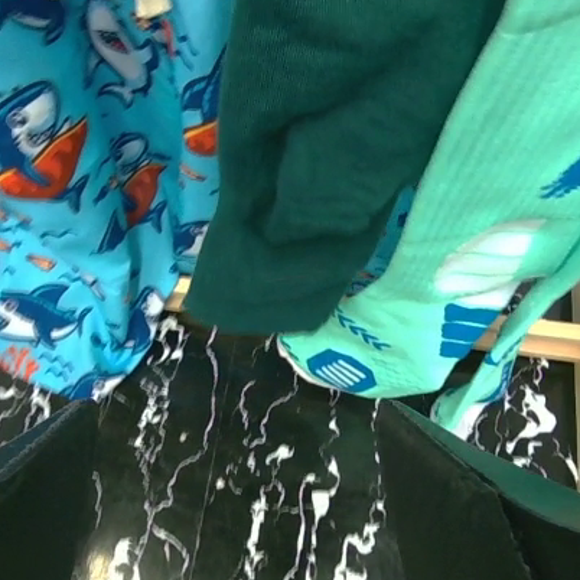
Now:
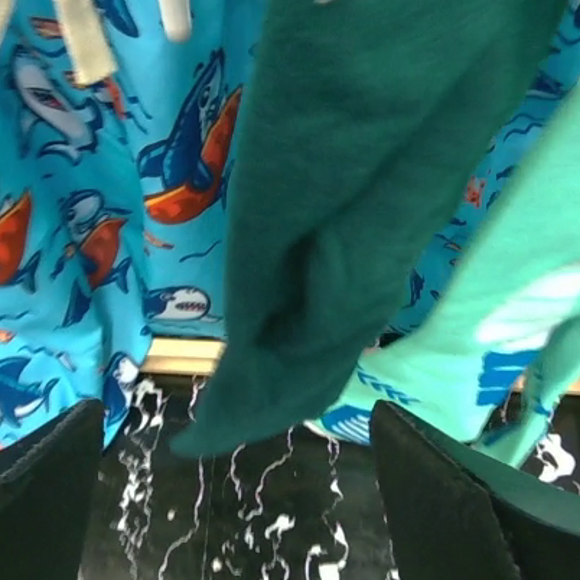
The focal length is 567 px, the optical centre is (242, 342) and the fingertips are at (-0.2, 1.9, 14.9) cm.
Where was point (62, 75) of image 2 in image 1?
[129, 16]
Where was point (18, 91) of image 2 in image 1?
[88, 32]
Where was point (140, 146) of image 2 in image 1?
[185, 81]
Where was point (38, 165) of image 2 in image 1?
[96, 102]
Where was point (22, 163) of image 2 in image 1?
[83, 94]
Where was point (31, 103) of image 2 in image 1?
[97, 45]
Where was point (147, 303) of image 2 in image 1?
[178, 238]
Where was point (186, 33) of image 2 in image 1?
out of view
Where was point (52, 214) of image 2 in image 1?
[103, 146]
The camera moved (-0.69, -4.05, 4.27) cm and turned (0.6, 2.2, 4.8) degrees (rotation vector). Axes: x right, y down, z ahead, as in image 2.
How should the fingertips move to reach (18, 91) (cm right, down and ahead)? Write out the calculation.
In image 1: (88, 32)
Lens distortion: small
Corrected for the turn = (88, 32) rotated by (-0.6, -2.2, -4.8) degrees = (40, 51)
Parallax in y = 51 - 91 = -40 px
Pixels from centre = 51 - 342 = -291 px
Depth = (focal length × move down - pixels from centre × move ahead) / parallax = (567 × (-4.05) - (-291) × 4.27) / (-40) = (-2296.35 - (-1242.57)) / (-40) = -1053.78 / (-40) = 26.3 cm
Right of the camera ≈ -10.5 cm
Down from the camera ≈ -11.8 cm
Offset = (right, down, depth) - fingertips = (-10.5, -11.8, 26.3) - (-0.2, 1.9, 14.9) = (-10.3, -13.7, 11.4) cm
If I closed now, would that point be between the fingertips? no
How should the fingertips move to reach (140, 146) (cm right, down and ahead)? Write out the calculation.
In image 1: (185, 81)
Lens distortion: small
Corrected for the turn = (185, 81) rotated by (-0.6, -2.2, -4.8) degrees = (142, 93)
Parallax in y = 93 - 146 = -53 px
Pixels from centre = 93 - 342 = -249 px
Depth = (focal length × move down - pixels from centre × move ahead) / parallax = (567 × (-4.05) - (-249) × 4.27) / (-53) = (-2296.35 - (-1063.23)) / (-53) = -1233.12 / (-53) = 23.3 cm
Right of the camera = (x - centre x) × depth / focal length = (140 - 242) × 23.3 / 567 = -4.2 cm
Down from the camera = (y - centre y) × depth / focal length = (146 - 342) × 23.3 / 567 = -8.1 cm
Offset = (right, down, depth) - fingertips = (-4.2, -8.1, 23.3) - (-0.2, 1.9, 14.9) = (-4.0, -10.0, 8.4) cm
If I closed now, would that point be between the fingertips? no
